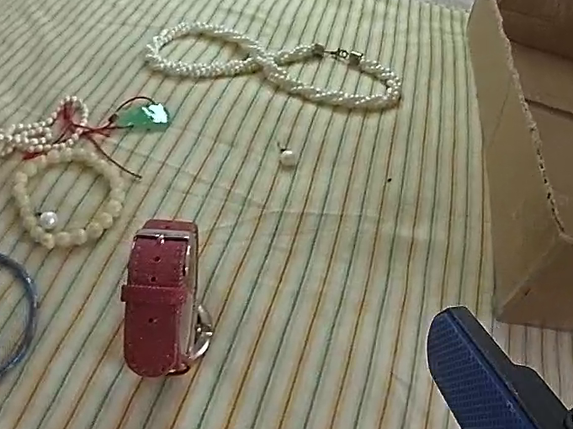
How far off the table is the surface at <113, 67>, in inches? 0.0 inches
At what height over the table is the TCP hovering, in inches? 3.0 inches
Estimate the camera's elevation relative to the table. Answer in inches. 7.7 inches
